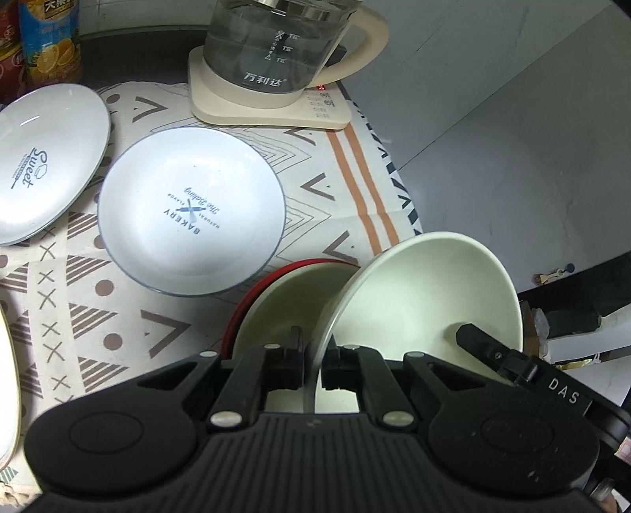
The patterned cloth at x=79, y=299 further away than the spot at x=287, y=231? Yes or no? No.
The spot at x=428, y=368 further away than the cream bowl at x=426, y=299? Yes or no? No.
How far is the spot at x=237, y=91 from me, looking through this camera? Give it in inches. 11.1 inches.
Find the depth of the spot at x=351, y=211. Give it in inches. 13.8 inches.
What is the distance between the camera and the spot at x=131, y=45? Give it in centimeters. 25.9 centimeters.
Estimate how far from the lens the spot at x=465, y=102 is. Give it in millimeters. 702 millimeters.
